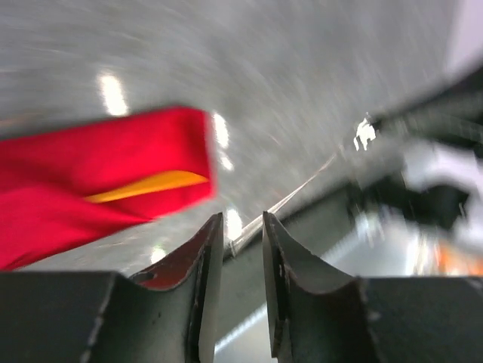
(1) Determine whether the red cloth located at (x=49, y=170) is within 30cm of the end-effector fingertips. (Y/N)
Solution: Y
